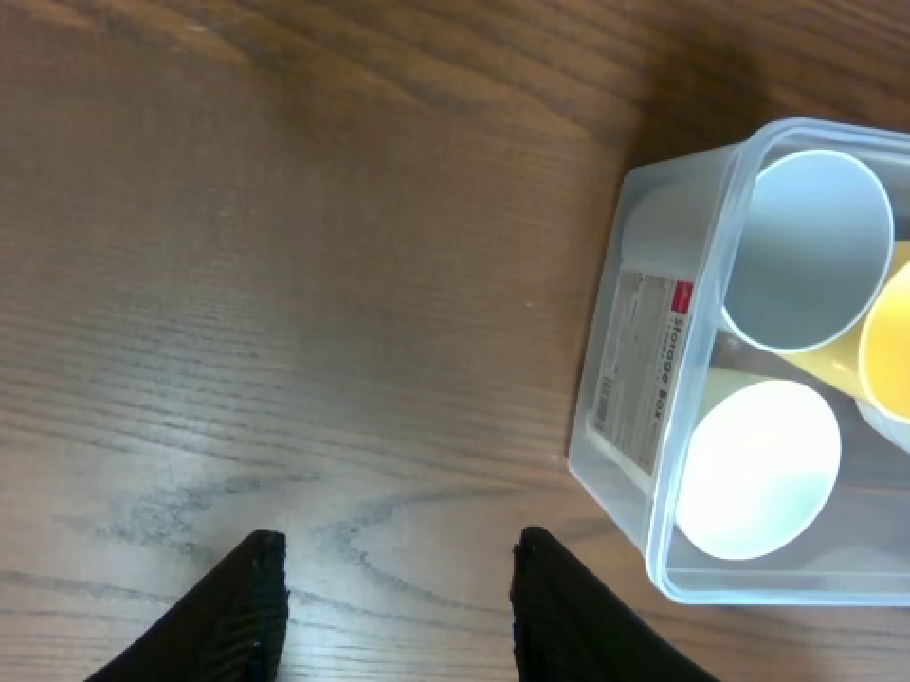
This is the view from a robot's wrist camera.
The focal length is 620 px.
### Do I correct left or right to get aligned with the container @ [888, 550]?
right

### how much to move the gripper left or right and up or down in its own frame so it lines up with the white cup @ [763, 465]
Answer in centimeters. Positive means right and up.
+15.3, -8.1

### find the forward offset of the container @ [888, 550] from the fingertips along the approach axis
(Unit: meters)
0.221

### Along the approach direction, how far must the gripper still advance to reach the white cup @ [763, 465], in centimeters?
13.0

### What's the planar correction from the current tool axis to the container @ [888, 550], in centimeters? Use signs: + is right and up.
+32.0, -21.8

